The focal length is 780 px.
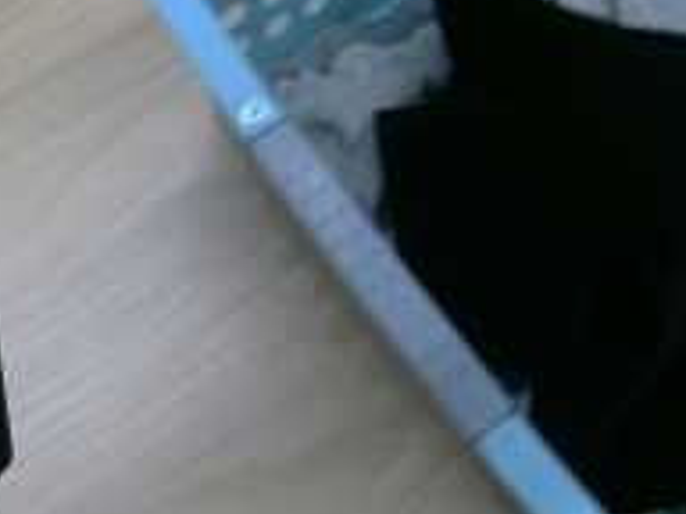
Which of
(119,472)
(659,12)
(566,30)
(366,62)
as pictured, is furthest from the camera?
(659,12)

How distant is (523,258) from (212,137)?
0.115m

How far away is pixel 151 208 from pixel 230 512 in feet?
0.328

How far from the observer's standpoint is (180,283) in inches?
9.65

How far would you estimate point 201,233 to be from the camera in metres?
0.251

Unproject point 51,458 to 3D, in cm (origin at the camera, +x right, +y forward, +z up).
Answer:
(-8.6, 22.4, -6.0)

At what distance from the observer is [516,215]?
0.204 m

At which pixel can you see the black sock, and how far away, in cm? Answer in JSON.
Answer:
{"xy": [573, 208], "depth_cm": 19.9}

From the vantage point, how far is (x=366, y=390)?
0.236 m

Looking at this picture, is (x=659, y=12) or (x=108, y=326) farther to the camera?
(x=659, y=12)

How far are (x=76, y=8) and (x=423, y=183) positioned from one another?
0.147m

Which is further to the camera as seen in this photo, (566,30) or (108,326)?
(108,326)

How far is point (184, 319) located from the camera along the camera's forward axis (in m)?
0.241

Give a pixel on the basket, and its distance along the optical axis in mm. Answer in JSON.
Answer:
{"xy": [376, 276], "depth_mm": 161}

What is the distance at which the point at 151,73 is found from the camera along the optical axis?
0.888 feet

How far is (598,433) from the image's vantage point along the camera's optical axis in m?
0.185

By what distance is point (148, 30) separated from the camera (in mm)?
276

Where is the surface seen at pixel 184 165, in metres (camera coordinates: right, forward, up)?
(-0.053, 0.259, 0.030)

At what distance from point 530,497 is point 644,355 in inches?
2.37
